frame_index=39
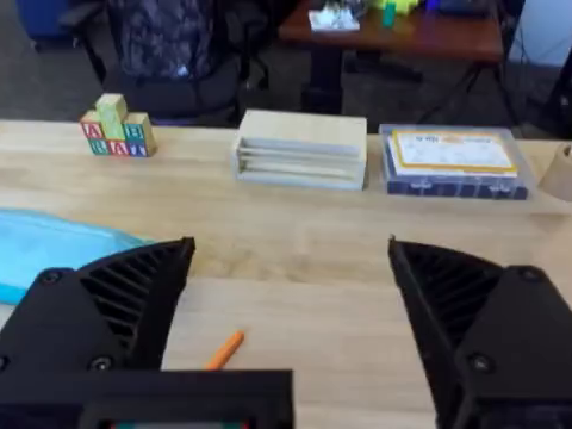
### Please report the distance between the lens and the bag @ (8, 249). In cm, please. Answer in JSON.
{"value_cm": 43.5}

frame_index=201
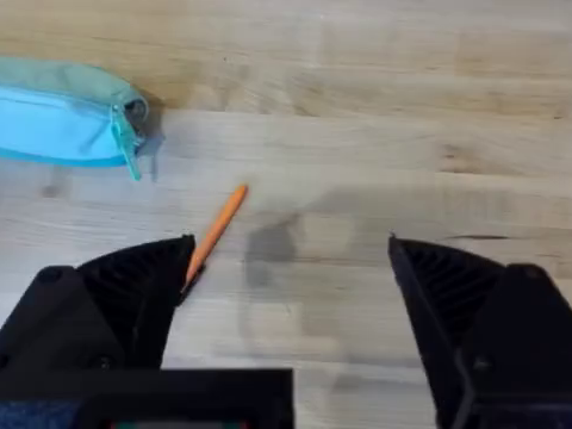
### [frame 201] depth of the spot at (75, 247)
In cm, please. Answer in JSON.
{"value_cm": 40.9}

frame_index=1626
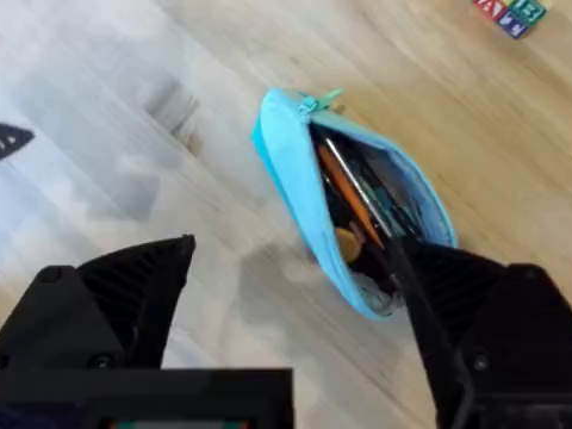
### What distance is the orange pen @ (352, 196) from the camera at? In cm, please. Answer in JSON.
{"value_cm": 40.5}

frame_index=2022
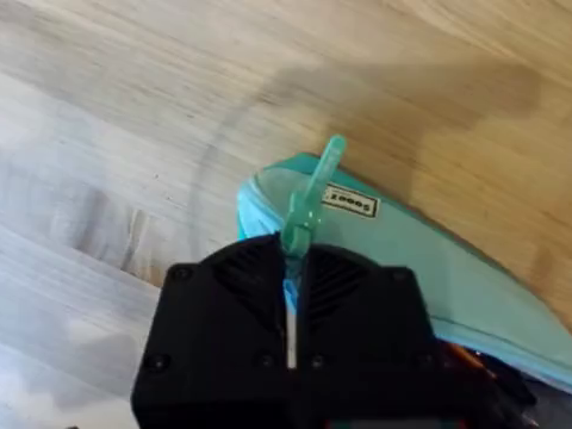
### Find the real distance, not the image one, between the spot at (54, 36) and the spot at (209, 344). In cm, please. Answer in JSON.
{"value_cm": 25.7}

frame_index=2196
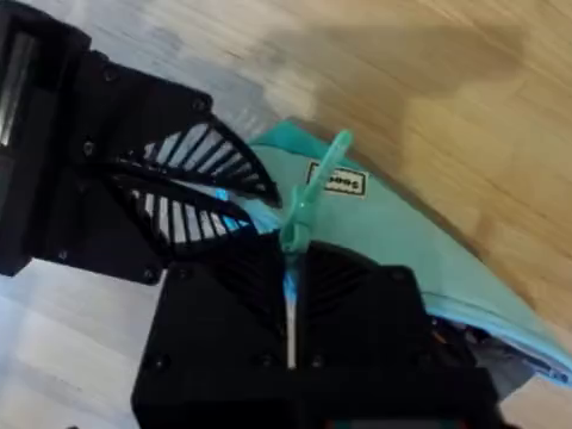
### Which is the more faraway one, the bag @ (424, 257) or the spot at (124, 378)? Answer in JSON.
{"value": "spot at (124, 378)"}

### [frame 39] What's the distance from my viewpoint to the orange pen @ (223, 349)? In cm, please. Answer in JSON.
{"value_cm": 41.9}

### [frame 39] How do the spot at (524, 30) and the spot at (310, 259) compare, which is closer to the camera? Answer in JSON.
{"value": "spot at (310, 259)"}

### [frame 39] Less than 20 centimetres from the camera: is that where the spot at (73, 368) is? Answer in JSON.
{"value": true}

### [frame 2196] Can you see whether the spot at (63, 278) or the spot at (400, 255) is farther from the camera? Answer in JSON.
{"value": "spot at (63, 278)"}

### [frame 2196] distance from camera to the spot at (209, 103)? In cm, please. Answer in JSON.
{"value_cm": 18.0}

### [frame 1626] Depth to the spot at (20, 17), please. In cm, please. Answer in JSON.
{"value_cm": 47.5}

